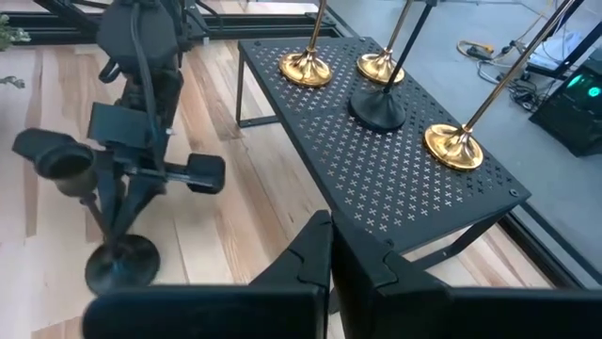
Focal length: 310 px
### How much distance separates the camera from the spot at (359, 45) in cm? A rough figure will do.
43

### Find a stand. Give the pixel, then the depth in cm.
(453, 148), 31 centimetres

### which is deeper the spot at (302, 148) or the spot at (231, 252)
spot at (231, 252)

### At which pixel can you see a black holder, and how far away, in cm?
(119, 264), 29 centimetres

